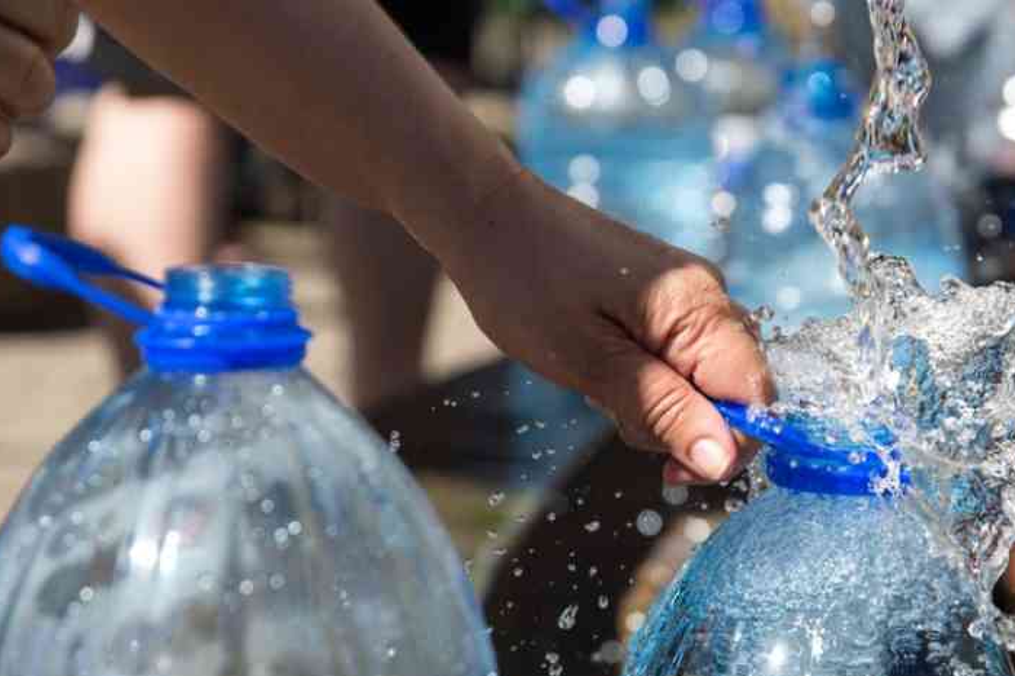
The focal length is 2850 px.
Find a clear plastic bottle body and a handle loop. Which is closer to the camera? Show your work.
Clear plastic bottle body: pixel (223, 622), depth ≈ 97.3 cm
Handle loop: pixel (71, 269), depth ≈ 87.2 cm
Depths: 87.2 < 97.3
Closer to the camera: handle loop
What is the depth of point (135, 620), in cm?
95.8
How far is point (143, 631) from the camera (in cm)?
95.7
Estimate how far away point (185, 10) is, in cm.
79.6
